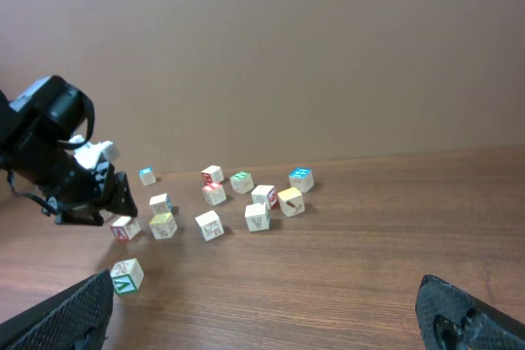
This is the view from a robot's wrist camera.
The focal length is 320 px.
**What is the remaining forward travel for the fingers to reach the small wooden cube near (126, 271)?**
22.9cm

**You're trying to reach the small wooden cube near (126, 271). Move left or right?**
left

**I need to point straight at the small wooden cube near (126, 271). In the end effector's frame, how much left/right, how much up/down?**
left by 17.2cm, down by 19.9cm

